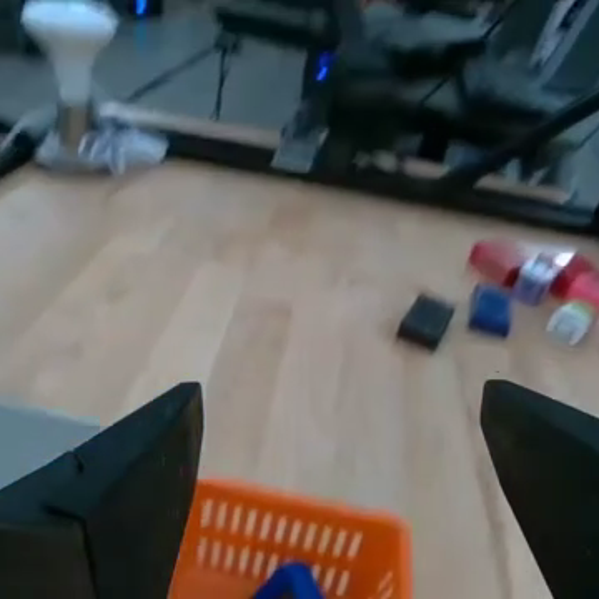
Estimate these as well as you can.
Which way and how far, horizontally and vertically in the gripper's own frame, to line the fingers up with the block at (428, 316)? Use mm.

right by 106 / down by 110

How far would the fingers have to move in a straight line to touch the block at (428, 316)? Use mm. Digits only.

364

